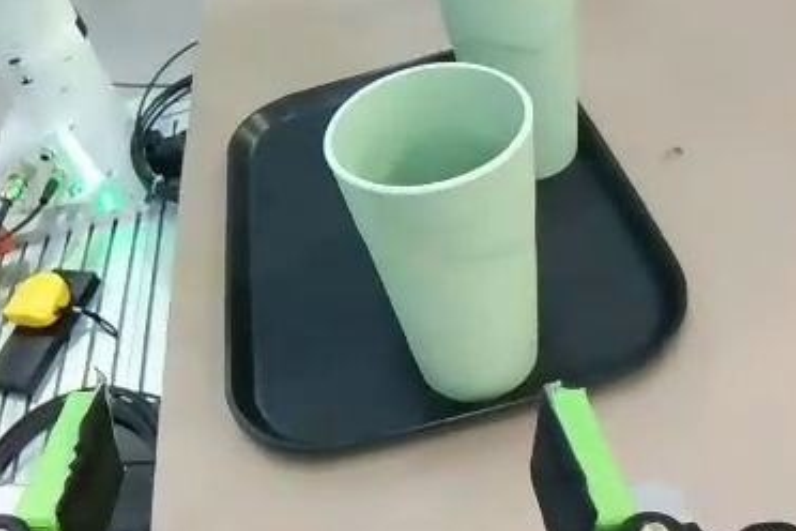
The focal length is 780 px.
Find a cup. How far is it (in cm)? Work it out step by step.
Pixel: (429, 144)
Endpoints: (362, 237), (533, 228)
Size in pixels = sqrt((533 - 362)**2 + (237 - 228)**2) = 171 px
Actual size ~ 7.3 cm
Depth = focal length * actual size / size in pixels = 780 * 7.3 / 171 = 33.3 cm
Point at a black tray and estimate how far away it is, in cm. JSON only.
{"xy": [326, 380], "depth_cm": 42.9}
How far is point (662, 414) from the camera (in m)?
0.350
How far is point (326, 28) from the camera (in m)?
0.745
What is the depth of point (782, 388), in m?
0.334
